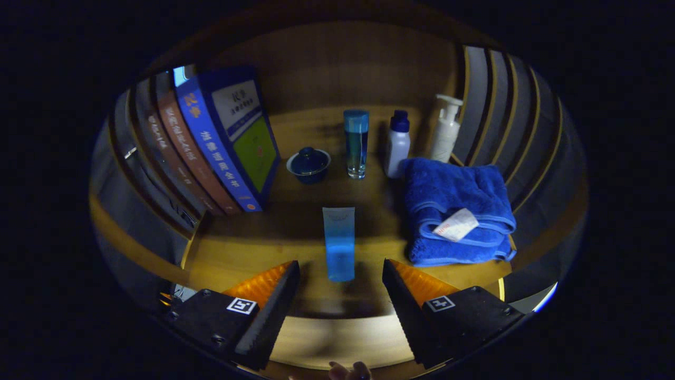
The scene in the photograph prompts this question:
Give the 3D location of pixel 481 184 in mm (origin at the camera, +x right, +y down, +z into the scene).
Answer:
(196, -19, 182)

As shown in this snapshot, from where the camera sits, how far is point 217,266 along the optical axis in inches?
7.70

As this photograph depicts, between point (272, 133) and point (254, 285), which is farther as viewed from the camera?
point (272, 133)

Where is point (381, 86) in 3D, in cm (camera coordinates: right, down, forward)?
(7.5, -23.6, 25.4)

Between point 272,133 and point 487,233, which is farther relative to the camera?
point 272,133

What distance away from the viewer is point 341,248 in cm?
20.7

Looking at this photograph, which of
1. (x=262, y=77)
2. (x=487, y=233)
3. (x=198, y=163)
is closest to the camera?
(x=487, y=233)

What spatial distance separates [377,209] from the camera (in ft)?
0.849

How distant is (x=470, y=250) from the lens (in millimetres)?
145

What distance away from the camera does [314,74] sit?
23.6 cm

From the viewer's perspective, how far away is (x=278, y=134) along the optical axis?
33.8cm

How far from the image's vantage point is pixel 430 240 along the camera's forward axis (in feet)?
0.531

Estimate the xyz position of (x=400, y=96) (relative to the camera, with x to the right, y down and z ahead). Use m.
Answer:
(0.114, -0.223, 0.266)

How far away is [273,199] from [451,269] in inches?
12.08

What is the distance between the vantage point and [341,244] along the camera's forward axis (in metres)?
0.211

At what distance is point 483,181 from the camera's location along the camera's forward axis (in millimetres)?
184

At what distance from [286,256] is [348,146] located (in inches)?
8.06

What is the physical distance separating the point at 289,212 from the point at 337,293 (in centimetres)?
15.7

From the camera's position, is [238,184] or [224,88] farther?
[238,184]

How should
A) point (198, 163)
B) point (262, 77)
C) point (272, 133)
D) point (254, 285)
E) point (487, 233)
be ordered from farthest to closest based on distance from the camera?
1. point (272, 133)
2. point (262, 77)
3. point (198, 163)
4. point (487, 233)
5. point (254, 285)

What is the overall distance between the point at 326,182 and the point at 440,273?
24.9 centimetres

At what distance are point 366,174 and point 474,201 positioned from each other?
199mm

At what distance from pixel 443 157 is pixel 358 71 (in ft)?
0.784
